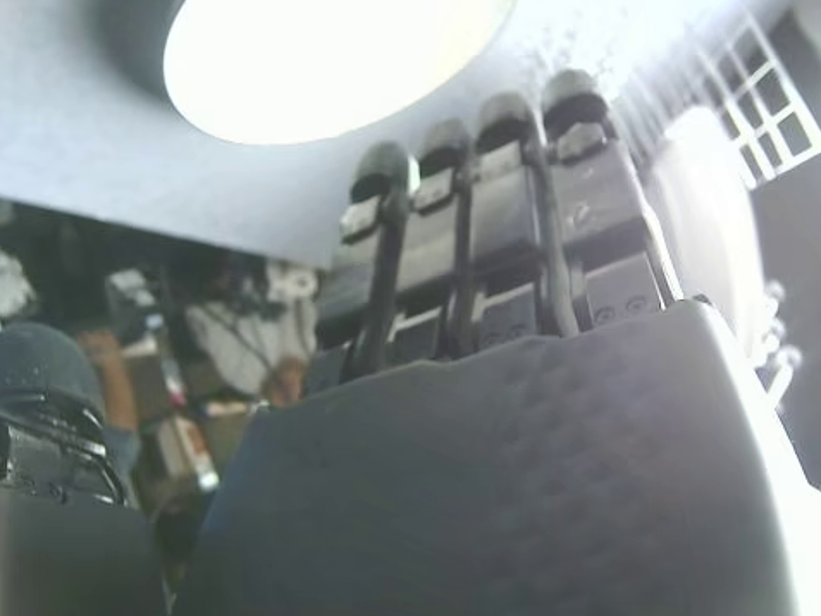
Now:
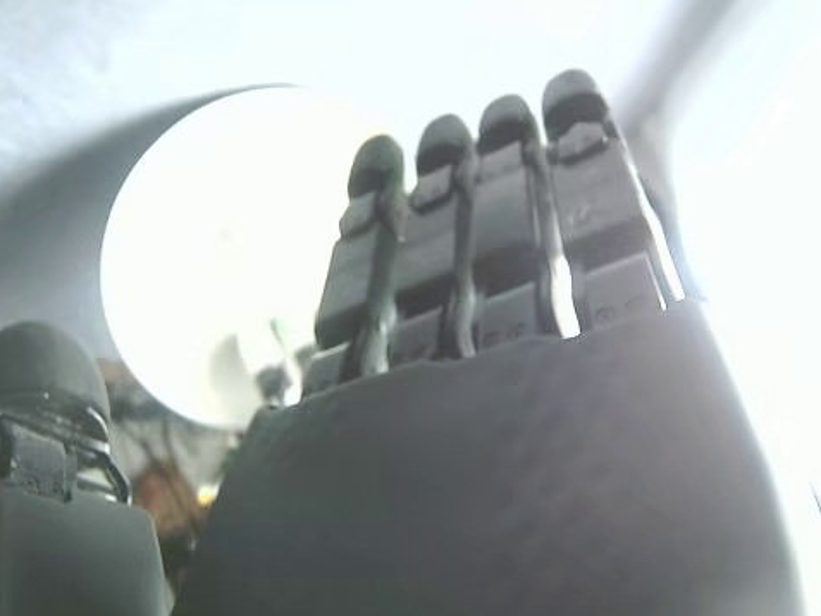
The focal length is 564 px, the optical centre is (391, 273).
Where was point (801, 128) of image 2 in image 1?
out of view
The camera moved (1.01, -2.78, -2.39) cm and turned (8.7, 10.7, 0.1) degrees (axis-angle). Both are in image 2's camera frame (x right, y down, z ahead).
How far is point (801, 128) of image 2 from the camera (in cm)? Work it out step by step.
In image 1: out of view, so can't triangulate
Depth by eye ≈ 46.5 cm
